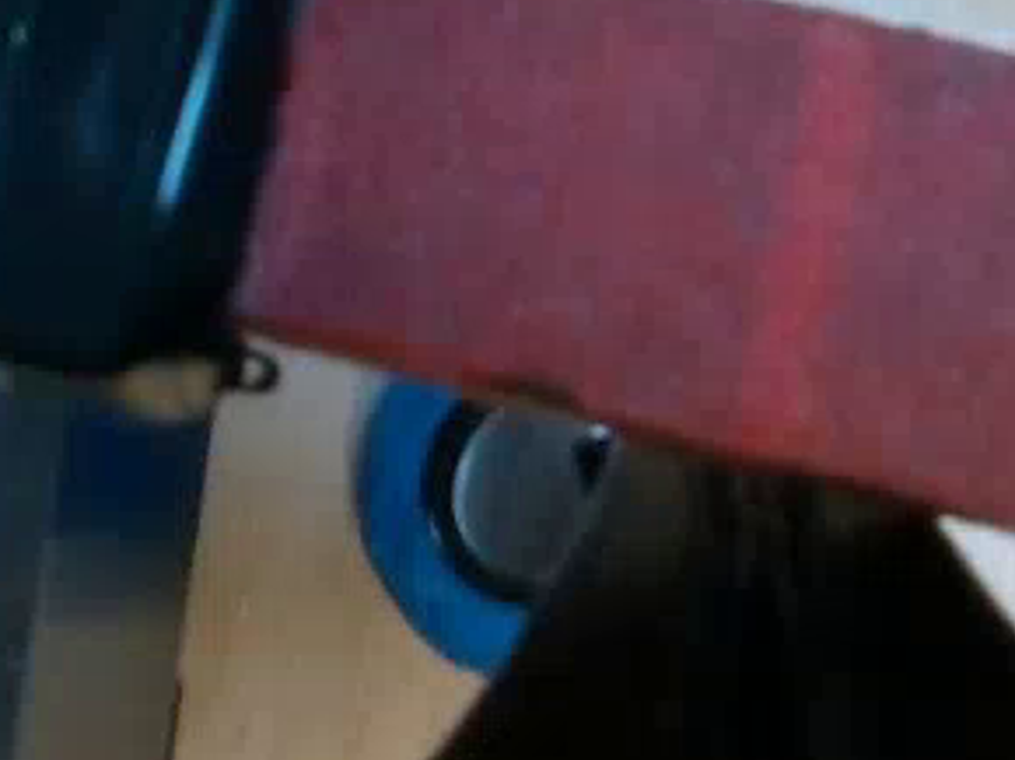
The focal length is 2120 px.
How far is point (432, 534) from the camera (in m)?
0.27
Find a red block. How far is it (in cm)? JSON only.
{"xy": [971, 281], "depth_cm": 8.7}
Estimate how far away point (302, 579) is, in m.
0.28
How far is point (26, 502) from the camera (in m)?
0.23
